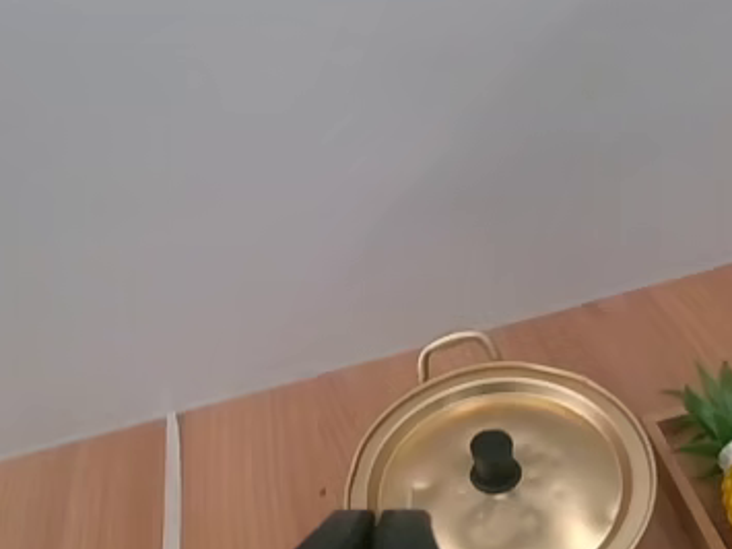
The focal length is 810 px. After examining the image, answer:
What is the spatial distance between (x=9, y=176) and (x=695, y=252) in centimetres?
50.5

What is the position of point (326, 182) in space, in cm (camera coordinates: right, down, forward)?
(-2.6, -6.3, 56.9)

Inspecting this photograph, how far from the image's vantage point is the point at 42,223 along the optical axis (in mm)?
573

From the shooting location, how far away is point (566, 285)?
25.15 inches

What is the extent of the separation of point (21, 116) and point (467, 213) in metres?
0.30

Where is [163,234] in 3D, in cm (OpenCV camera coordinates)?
(-13.9, -2.7, 58.4)

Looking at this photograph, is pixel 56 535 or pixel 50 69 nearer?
pixel 50 69

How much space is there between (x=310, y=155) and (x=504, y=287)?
0.19 meters

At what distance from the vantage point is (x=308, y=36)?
0.51 meters

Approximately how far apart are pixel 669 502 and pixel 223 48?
41.4 cm

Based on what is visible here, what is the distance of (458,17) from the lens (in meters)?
0.50

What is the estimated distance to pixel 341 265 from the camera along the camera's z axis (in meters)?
0.61

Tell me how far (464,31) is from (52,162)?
0.28 meters

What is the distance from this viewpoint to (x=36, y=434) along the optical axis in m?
0.68

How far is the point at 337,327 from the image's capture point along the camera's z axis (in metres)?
0.64

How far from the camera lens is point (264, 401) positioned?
2.214ft

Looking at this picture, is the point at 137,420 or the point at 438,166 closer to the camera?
the point at 438,166

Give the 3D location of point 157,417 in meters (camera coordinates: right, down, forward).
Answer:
(-0.172, 0.120, 0.686)

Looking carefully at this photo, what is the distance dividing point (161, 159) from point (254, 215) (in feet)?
0.23

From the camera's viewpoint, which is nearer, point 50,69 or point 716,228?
point 50,69

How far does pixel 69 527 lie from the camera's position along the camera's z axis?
627mm
